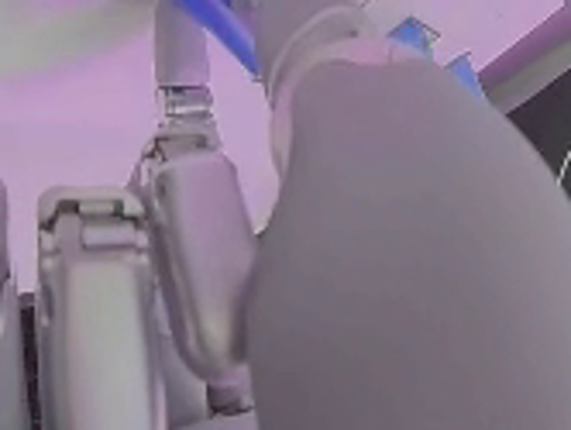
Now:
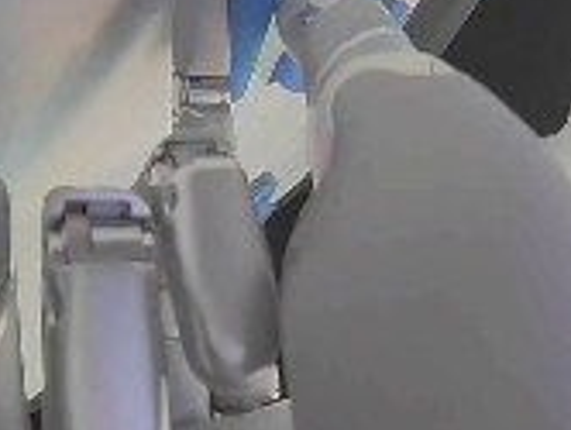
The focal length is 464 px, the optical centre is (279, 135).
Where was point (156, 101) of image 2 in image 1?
hidden
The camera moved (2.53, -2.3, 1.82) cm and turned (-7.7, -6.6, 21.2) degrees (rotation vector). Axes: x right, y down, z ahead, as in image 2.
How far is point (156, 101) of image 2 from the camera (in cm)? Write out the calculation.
Match in image 1: hidden, so can't triangulate
Depth by eye ≈ 16.7 cm
